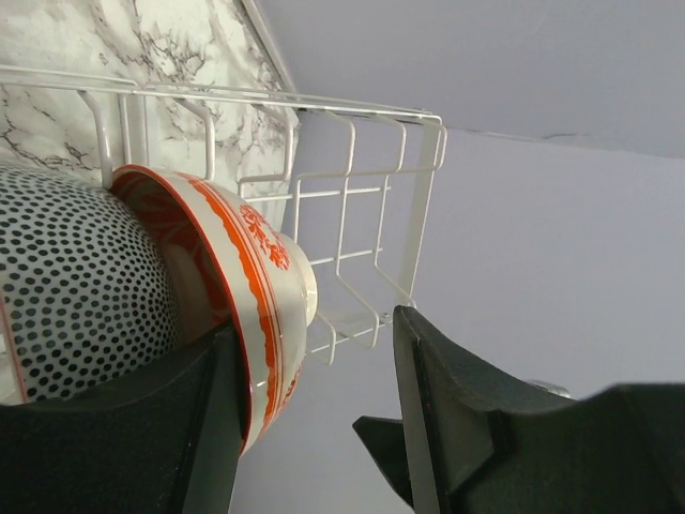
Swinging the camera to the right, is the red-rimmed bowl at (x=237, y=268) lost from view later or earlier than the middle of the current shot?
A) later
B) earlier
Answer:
B
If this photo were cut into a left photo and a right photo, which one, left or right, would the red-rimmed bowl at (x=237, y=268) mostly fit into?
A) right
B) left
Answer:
B
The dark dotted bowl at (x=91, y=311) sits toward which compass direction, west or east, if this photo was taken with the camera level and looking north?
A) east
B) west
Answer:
B
